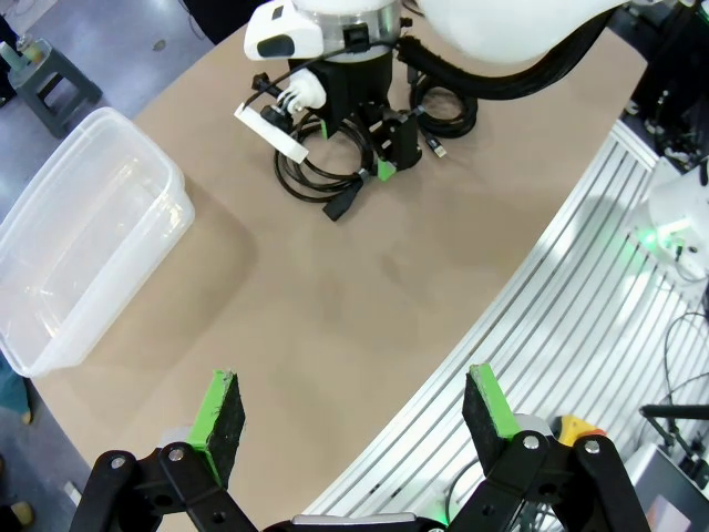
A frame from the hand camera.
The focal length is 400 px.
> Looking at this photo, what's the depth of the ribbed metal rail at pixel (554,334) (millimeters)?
approx. 615 millimeters
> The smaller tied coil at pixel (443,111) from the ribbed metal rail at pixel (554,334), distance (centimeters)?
approx. 40.3 centimeters
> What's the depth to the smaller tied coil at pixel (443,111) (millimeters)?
approx. 545 millimeters
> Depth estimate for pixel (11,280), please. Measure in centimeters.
approx. 44.4 centimeters
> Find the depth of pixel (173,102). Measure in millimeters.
approx. 563 millimeters
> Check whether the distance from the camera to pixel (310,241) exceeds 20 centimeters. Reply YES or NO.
YES
